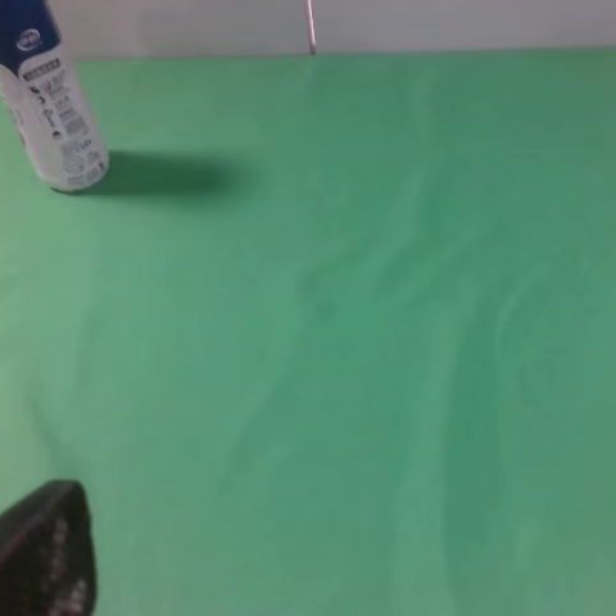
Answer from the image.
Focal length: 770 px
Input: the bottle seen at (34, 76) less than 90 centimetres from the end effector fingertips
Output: yes
